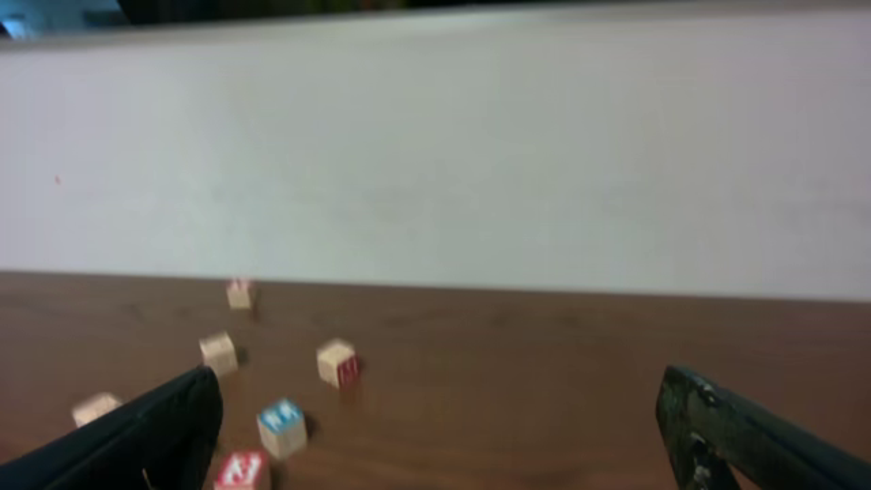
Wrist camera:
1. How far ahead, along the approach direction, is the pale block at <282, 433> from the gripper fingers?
196 millimeters
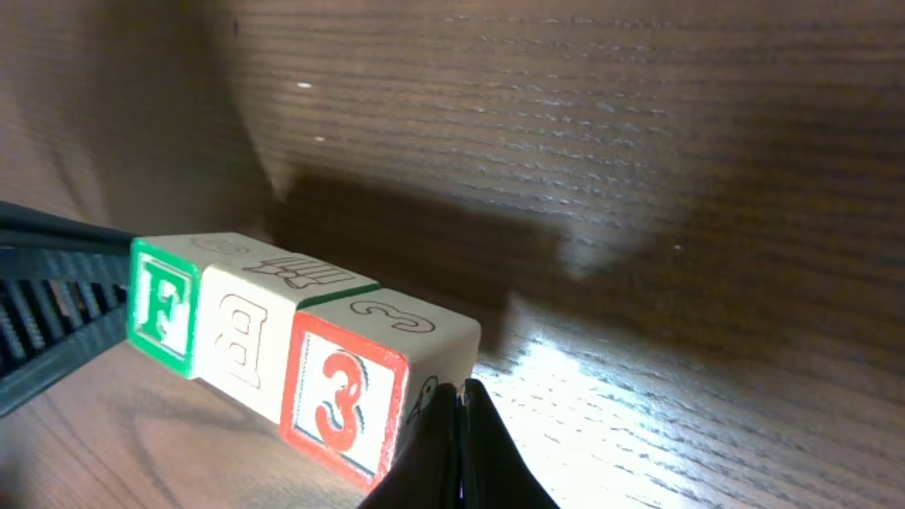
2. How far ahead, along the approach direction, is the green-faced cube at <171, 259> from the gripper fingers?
30 millimeters
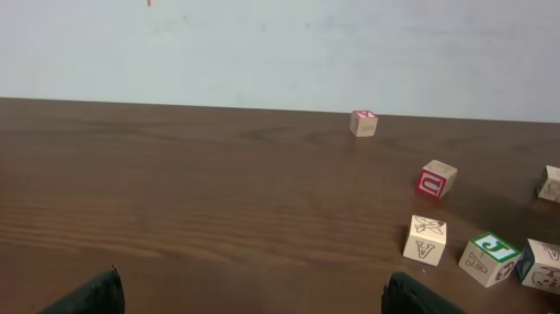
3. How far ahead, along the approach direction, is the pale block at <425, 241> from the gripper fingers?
178 millimeters
